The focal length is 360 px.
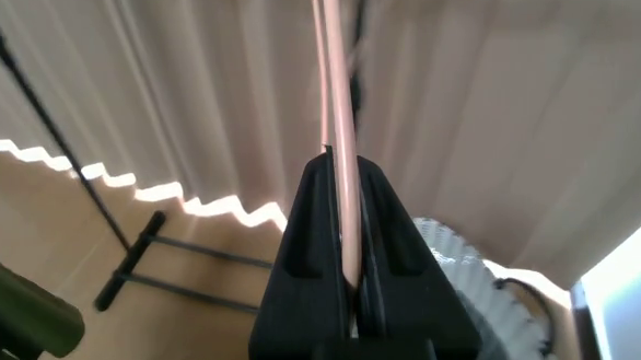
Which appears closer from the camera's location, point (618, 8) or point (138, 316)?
point (618, 8)

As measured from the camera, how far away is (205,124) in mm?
1045

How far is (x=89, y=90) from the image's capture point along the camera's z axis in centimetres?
97.7

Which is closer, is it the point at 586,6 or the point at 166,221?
the point at 586,6

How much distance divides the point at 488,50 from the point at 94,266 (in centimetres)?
129.2

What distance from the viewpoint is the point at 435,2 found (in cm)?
70.9

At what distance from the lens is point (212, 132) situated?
107.0 centimetres

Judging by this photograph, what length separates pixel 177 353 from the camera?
981 mm

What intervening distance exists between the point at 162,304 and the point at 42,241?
512 mm

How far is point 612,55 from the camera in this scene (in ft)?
2.353

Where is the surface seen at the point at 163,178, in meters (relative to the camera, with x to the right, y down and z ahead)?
(-0.570, -0.003, 1.271)

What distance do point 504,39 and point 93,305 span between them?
4.316ft

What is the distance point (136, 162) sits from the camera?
1212 millimetres

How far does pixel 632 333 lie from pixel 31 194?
1.920 m

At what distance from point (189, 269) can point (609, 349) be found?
3.914 feet

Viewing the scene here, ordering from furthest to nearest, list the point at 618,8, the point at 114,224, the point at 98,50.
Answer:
the point at 114,224, the point at 98,50, the point at 618,8

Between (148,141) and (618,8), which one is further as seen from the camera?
(148,141)

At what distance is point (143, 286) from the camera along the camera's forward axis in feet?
3.628

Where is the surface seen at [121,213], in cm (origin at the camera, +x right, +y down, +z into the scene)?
(-71.3, 12.3, 125.0)

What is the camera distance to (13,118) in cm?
113.2

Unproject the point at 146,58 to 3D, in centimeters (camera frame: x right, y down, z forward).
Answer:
(-43.6, -30.4, 87.2)

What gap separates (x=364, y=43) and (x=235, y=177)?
0.629 m

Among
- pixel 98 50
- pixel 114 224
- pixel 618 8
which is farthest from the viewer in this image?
pixel 114 224
